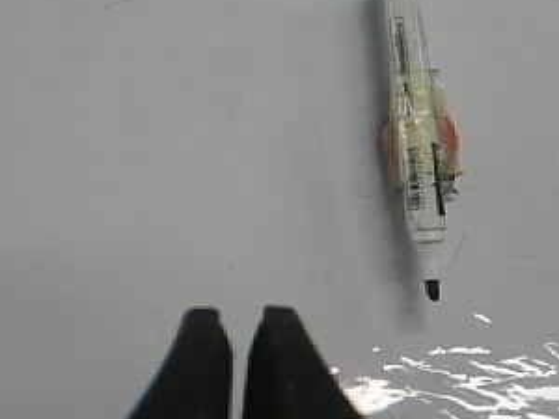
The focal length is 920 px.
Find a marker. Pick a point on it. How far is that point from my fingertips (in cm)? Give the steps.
Where the fingertips would meet: pixel (237, 374), depth ≈ 11.6 cm
Marker: pixel (418, 133), depth ≈ 35.2 cm
Forward = object depth − fingertip depth = 35.2 − 11.6 = 23.6 cm
Right of the fingertips ≈ 6.9 cm
Down from the fingertips ≈ -2.6 cm
Total distance = √(forward² + right² + down²) = √(23.6² + 6.9² + (-2.6)²) = 24.7 cm
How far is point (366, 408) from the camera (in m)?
0.352
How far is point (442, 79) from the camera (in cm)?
38.3
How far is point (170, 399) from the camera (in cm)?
8.9
